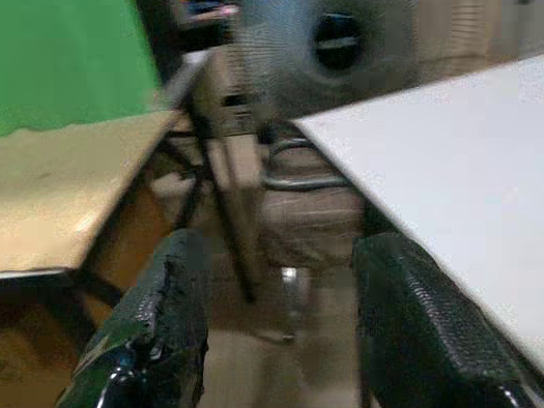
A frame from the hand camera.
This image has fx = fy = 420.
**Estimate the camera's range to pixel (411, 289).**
72 millimeters.

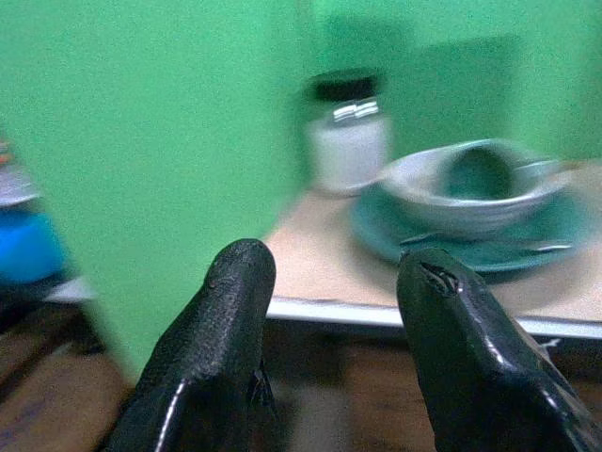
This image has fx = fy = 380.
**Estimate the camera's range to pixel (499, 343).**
62 millimeters.

